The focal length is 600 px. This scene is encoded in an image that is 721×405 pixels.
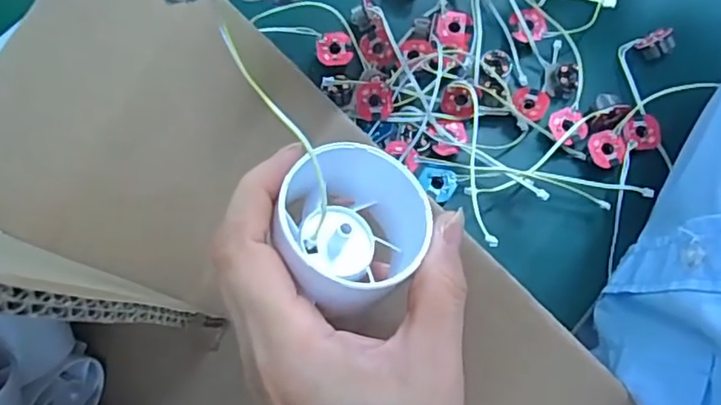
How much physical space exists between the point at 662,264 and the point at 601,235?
0.272ft

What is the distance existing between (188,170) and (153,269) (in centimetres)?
4.7

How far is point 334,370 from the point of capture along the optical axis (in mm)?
167

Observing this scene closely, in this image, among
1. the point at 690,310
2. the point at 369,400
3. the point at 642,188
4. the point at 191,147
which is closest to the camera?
the point at 369,400

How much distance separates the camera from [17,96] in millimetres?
273

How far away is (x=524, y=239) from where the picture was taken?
322 millimetres

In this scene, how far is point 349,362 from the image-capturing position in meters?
0.17

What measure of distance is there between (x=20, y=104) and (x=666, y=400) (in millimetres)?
294

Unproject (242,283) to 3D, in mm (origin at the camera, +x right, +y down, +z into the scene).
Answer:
(-33, 23, 169)

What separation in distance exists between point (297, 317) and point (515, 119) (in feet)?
0.64

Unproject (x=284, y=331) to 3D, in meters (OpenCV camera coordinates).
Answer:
(-0.021, 0.036, 0.166)

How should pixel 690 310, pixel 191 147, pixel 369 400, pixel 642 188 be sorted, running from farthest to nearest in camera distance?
pixel 642 188 → pixel 191 147 → pixel 690 310 → pixel 369 400

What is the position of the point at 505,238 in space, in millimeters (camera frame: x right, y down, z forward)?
(79, 20, 324)

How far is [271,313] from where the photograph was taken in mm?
168

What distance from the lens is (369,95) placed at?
0.30m

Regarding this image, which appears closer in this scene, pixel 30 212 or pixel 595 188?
pixel 30 212

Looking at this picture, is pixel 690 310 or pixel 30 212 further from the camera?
pixel 30 212

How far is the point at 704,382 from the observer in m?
0.20

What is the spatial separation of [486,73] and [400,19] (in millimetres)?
65

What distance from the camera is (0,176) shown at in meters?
0.28

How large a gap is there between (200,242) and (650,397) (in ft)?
0.62

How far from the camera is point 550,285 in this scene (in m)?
0.32

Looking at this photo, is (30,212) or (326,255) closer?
(326,255)
